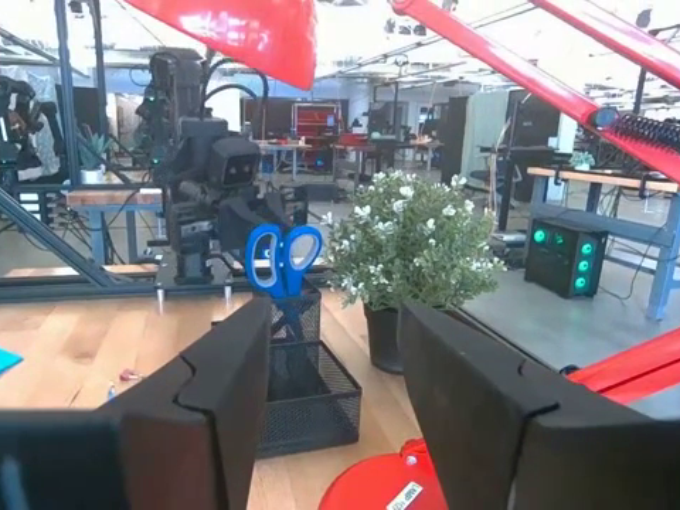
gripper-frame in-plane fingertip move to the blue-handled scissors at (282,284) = left by 17 mm, down by 135 mm
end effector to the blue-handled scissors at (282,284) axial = 323 mm
